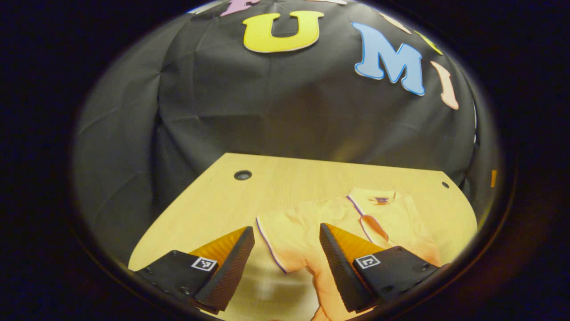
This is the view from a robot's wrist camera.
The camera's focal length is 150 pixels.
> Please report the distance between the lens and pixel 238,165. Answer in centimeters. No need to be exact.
Roughly 47 cm from the viewpoint.
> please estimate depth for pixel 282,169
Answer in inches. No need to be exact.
Close to 18 in.
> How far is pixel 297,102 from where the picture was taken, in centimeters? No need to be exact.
Close to 44 cm.
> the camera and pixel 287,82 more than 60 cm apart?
no
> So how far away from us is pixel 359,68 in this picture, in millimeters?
The camera is 334 mm from pixel 359,68.
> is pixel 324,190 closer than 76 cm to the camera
yes
